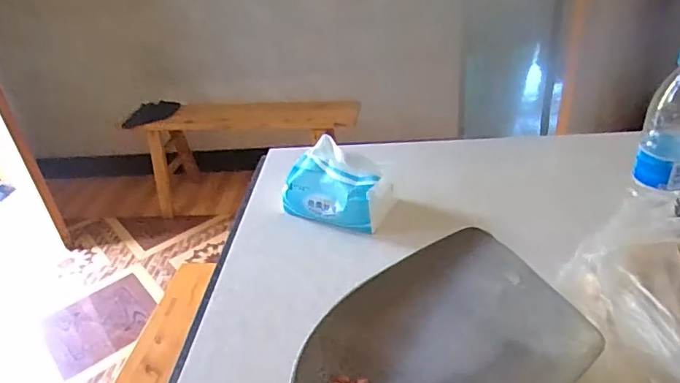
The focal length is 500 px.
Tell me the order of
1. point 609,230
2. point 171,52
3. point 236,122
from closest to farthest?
point 609,230 < point 236,122 < point 171,52

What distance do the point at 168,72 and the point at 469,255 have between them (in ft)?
5.615

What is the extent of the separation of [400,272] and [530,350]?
14.0cm

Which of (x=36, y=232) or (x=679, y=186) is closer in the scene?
(x=679, y=186)

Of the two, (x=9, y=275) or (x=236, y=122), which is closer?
(x=236, y=122)

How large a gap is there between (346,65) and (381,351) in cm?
164.8

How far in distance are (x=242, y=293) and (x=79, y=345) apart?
1.098 metres

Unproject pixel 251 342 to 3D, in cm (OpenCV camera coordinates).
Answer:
(-9.1, 15.5, 51.0)

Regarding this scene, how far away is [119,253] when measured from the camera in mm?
1721

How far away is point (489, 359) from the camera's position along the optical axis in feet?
1.409

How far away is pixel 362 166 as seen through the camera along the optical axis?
0.652 meters

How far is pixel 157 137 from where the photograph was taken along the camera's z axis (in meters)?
1.729

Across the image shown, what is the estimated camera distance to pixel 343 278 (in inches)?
23.64

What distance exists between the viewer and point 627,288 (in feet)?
1.438

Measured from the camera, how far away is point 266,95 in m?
2.048

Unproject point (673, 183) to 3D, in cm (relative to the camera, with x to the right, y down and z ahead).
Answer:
(37.8, -1.0, 56.1)

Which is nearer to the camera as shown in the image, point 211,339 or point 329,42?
point 211,339

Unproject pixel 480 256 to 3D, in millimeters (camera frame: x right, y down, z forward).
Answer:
(135, 62, 477)

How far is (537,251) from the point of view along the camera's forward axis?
2.019 feet

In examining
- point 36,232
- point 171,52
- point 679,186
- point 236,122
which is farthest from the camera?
point 36,232

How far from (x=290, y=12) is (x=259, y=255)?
1.525 metres

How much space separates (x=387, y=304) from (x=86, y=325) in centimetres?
130.4

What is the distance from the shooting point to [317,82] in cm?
203.1
